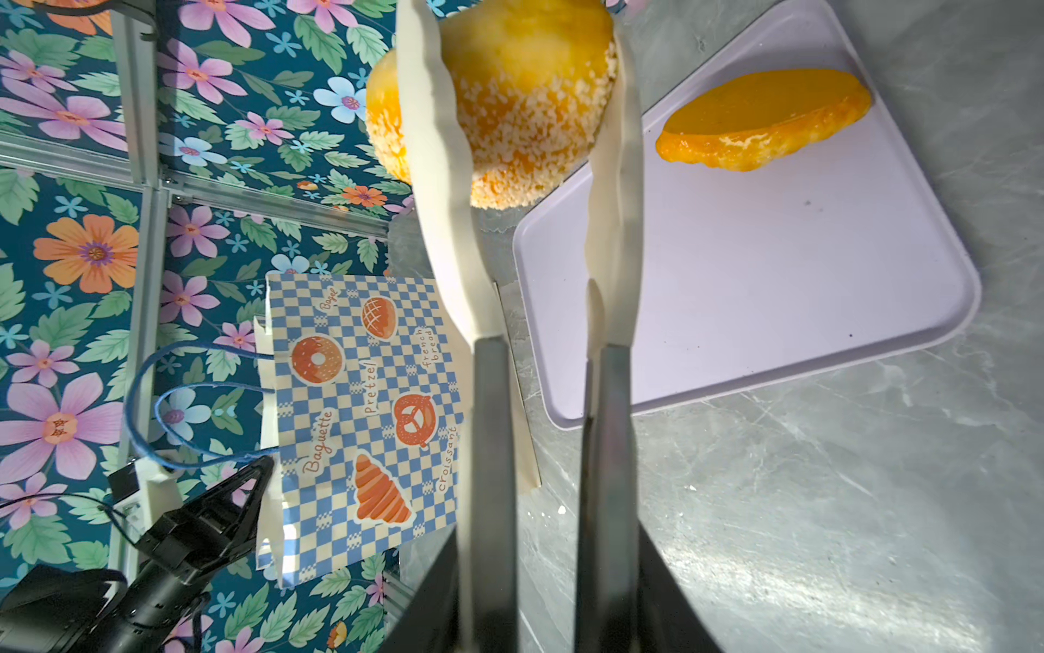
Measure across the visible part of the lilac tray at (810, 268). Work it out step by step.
Actual span ≈ 27.6 cm
Edges: (735, 39), (813, 372)
Apparent span = √((813 - 735)² + (372 - 39)²) = 342 px
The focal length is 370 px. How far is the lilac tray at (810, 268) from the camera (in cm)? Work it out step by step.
Distance from the camera = focal length × actual span / apparent span = 370 × 27.6 / 342 = 29.9 cm
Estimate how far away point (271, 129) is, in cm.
57.1
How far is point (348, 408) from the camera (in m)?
0.353
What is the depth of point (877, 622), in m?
0.249
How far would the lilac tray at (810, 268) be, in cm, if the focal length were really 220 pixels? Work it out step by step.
Distance from the camera = focal length × actual span / apparent span = 220 × 27.6 / 342 = 17.8 cm
